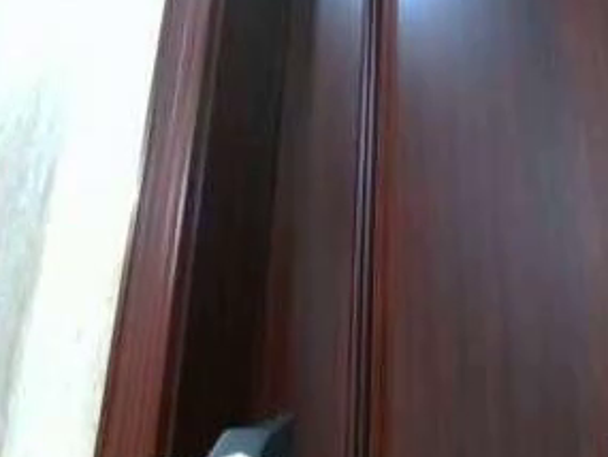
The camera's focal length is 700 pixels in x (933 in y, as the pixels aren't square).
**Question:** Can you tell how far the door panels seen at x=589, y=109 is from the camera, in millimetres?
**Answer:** roughly 578 millimetres

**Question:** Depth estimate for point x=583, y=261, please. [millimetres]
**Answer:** roughly 539 millimetres

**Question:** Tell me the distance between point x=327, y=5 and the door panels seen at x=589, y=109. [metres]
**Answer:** roughly 0.35 metres

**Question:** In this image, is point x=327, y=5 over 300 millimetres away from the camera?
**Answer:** yes

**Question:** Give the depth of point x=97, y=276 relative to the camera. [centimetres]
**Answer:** roughly 75 centimetres

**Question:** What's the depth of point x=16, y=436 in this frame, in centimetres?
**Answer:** roughly 74 centimetres

